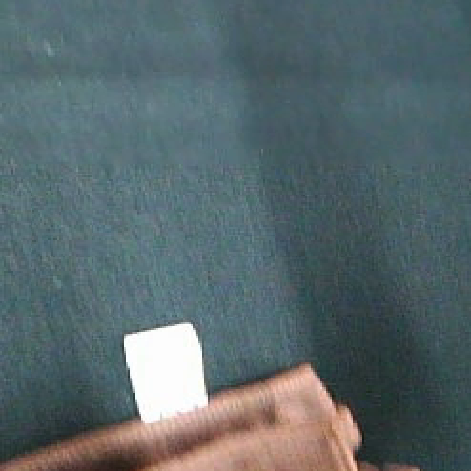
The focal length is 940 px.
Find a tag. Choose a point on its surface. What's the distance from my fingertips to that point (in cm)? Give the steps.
Where the fingertips would meet: at (209, 446), depth: about 12.1 cm
Tag: at (164, 363), depth: about 32.1 cm
Forward = object depth - fingertip depth = 32.1 - 12.1 = 20.0 cm
Right of the fingertips: about -1.5 cm
Down from the fingertips: about 2.4 cm
Straight-line distance = sqrt(forward^2 + right^2 + down^2) = sqrt(20.0^2 + (-1.5)^2 + 2.4^2) = 20.2 cm
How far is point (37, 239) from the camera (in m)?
0.310
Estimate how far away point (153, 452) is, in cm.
30.7
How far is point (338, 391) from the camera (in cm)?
35.9
